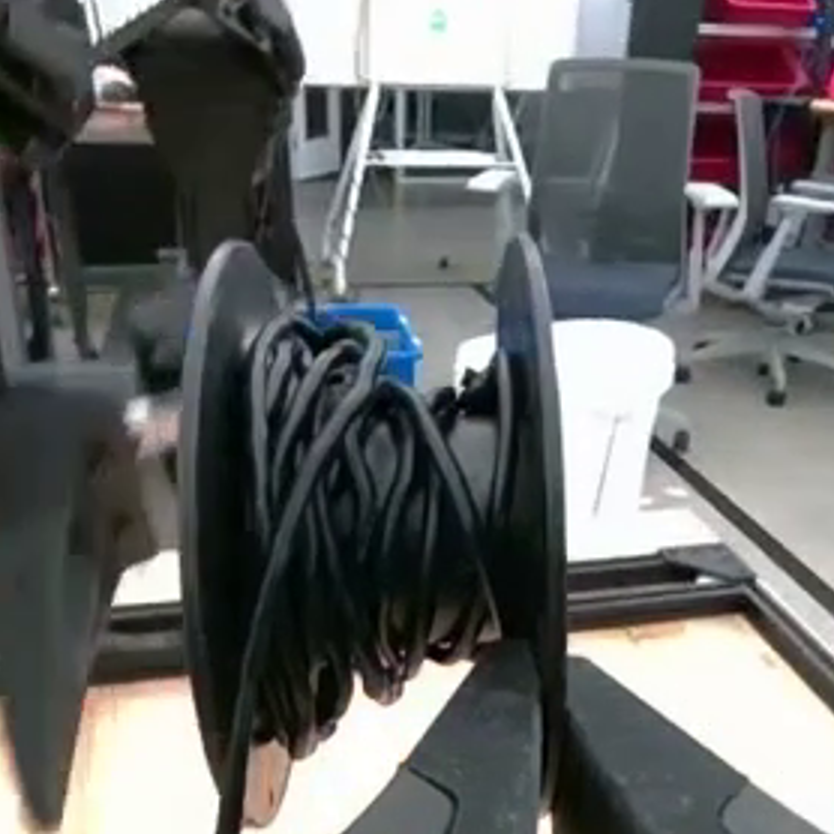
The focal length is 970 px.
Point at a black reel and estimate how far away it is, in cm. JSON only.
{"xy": [331, 493], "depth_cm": 11.3}
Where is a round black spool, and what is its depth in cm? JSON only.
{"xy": [238, 304], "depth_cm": 11.8}
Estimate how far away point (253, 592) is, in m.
0.112
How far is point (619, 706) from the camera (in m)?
0.088
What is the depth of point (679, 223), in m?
2.829
